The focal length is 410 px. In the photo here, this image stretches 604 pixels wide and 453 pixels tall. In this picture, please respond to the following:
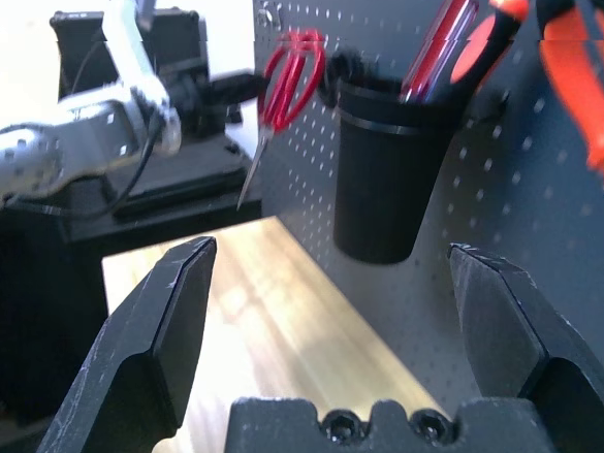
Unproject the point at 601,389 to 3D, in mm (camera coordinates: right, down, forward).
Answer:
(52, 28, 70)

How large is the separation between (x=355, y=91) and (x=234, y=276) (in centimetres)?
41.0

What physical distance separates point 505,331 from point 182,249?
84 mm

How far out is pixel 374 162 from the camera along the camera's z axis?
0.253 metres

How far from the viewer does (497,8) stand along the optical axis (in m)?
0.217

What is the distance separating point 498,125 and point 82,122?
292mm

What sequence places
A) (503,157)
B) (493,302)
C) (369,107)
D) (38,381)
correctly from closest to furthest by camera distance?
(493,302) < (369,107) < (503,157) < (38,381)

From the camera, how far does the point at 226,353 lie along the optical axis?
1.552 ft

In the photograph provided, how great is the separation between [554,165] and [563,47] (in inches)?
3.21

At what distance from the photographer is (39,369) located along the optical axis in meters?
0.948

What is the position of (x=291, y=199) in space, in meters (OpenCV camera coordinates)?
(-0.017, -0.042, 0.638)

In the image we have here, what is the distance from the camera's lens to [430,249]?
372 millimetres

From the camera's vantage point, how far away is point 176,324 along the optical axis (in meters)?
0.092

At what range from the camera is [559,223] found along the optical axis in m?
0.253

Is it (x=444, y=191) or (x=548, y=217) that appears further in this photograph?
(x=444, y=191)

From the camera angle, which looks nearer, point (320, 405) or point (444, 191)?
point (444, 191)

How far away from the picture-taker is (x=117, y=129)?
0.311 meters

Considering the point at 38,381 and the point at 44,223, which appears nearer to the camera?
the point at 44,223

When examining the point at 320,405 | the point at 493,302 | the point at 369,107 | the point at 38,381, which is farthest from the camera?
the point at 38,381

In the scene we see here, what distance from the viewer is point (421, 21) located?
314 mm

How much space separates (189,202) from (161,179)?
0.087 meters

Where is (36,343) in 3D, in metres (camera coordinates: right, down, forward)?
(-0.604, 0.266, 0.910)

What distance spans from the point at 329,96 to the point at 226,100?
0.332 feet
